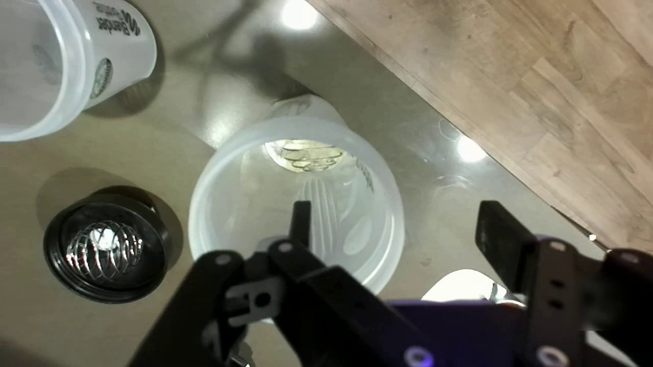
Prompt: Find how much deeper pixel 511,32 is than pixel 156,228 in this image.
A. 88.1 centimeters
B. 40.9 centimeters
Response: A. 88.1 centimeters

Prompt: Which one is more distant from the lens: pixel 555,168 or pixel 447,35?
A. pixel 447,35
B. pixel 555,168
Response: B. pixel 555,168

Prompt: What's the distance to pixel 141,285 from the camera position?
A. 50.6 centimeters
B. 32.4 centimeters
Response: B. 32.4 centimeters

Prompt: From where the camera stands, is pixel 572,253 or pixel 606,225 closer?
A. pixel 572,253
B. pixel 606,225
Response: A. pixel 572,253

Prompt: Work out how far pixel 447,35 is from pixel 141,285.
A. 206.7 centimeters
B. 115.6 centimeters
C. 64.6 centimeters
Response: B. 115.6 centimeters

